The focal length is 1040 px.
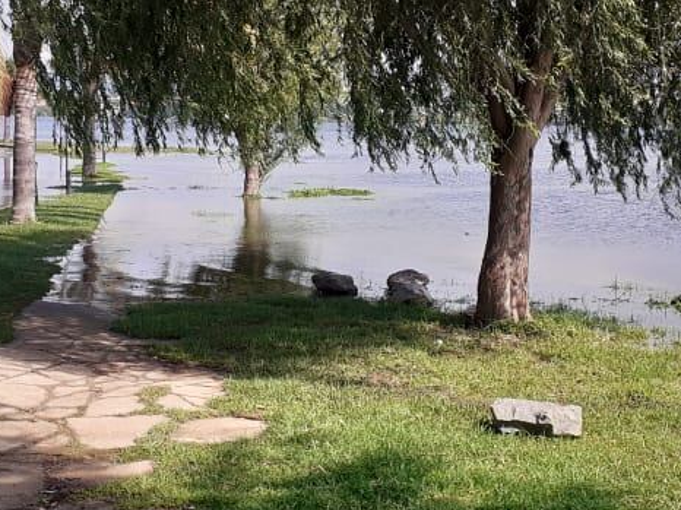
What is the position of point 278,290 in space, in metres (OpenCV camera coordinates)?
(-0.81, 0.45, 13.76)

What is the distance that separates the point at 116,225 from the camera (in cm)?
2150

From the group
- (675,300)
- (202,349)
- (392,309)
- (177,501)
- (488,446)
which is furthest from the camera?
(675,300)

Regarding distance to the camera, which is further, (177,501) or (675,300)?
(675,300)

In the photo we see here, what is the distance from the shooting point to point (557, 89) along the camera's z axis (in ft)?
31.5

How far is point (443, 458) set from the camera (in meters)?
5.95

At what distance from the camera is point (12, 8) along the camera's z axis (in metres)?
7.96

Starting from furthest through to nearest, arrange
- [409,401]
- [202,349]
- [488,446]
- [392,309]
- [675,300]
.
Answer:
[675,300], [392,309], [202,349], [409,401], [488,446]

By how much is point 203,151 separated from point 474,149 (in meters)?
2.41

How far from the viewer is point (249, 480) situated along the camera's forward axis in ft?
18.3

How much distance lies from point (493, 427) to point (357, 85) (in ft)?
10.6

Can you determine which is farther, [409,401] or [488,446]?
[409,401]

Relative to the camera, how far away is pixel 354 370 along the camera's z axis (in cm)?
872

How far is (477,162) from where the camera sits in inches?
360

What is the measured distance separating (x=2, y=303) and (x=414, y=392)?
538 cm

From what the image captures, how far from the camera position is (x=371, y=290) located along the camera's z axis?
1491cm

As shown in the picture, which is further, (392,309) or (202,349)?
(392,309)

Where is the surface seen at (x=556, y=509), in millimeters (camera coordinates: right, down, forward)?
(1044, 1226, 5128)

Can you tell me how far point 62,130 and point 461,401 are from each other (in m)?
4.12

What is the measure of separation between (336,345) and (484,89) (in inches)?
107

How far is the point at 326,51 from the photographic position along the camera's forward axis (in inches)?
332

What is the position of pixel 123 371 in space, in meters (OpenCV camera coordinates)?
(-1.72, 0.92, 8.37)

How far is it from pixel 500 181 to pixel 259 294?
3850 mm
